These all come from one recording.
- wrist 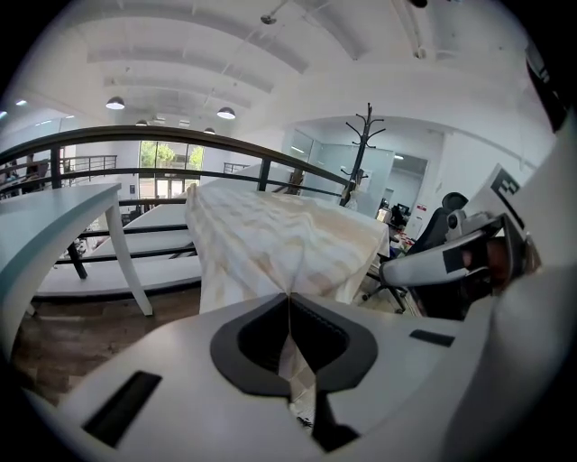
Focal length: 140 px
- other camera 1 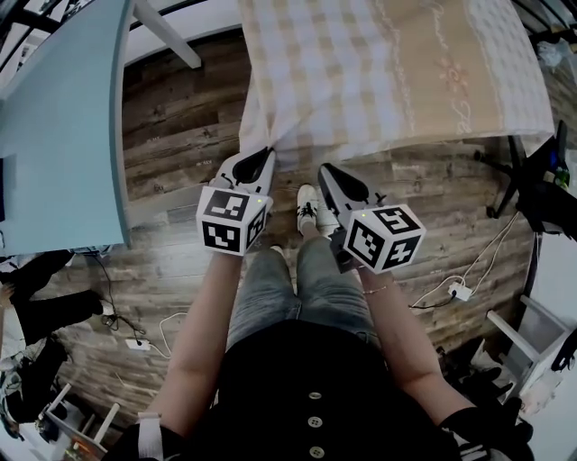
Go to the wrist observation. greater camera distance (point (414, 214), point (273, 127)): Point (273, 127)
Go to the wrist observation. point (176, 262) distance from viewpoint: 0.90m
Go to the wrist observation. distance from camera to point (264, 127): 3.69m
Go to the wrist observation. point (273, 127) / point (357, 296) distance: 4.39m
